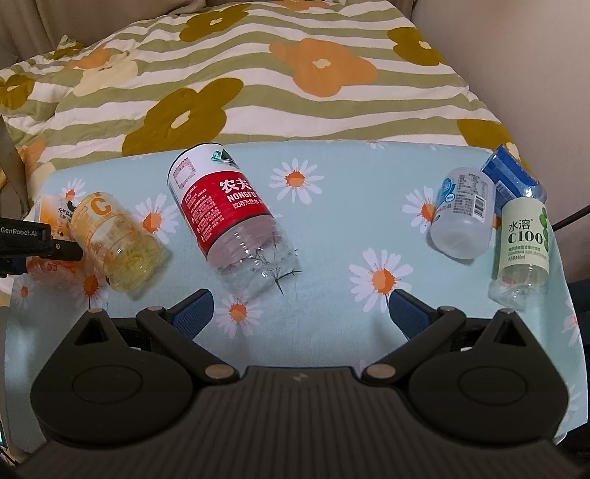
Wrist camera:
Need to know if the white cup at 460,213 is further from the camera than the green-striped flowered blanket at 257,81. nope
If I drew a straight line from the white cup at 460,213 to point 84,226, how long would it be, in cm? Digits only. 31.7
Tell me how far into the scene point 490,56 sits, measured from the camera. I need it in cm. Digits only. 61.0
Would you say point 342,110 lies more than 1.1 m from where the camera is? nope
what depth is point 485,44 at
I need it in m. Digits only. 0.606
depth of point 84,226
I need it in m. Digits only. 0.177
